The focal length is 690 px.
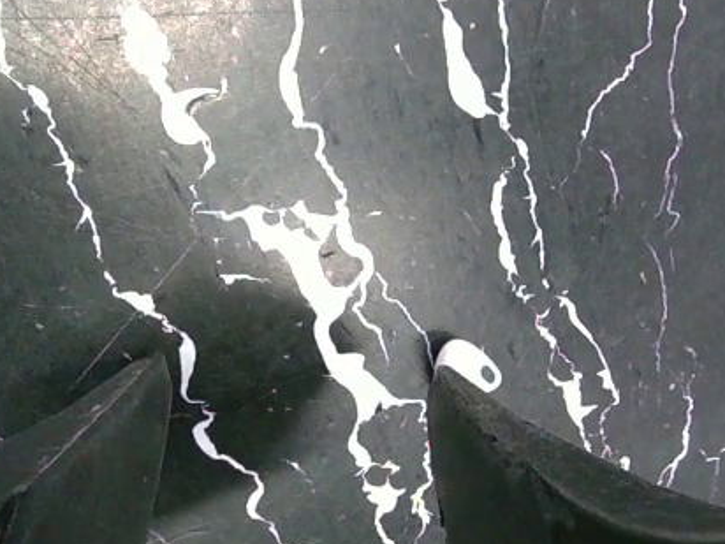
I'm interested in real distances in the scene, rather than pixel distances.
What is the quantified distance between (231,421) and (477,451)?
0.073 meters

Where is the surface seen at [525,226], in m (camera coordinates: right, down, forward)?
(0.042, -0.012, 0.186)

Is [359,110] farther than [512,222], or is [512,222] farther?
[512,222]

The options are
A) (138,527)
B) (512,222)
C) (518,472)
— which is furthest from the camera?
(512,222)

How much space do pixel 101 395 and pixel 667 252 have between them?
170mm

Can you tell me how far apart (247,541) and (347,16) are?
0.125 meters

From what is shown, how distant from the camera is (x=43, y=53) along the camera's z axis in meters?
0.126

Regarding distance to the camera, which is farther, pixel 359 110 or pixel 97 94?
pixel 359 110

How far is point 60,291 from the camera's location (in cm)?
13.5

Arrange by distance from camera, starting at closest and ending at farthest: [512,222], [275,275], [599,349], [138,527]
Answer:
[138,527] < [275,275] < [512,222] < [599,349]

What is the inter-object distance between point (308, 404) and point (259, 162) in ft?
0.193

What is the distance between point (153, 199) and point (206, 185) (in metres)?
0.012

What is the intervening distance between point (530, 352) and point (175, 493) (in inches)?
4.03

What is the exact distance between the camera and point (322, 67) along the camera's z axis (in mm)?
152

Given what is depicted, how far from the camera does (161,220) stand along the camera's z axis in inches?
5.57

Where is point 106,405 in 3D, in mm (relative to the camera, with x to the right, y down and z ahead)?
(-41, 22, 108)

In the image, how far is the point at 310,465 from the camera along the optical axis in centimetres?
16.9

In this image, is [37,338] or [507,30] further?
[507,30]

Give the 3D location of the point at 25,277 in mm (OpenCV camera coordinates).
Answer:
(-67, 1, 131)

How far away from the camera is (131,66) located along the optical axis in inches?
5.25

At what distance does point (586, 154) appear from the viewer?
0.191 m

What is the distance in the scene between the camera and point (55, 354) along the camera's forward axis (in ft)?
0.447

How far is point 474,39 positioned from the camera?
16.8 cm
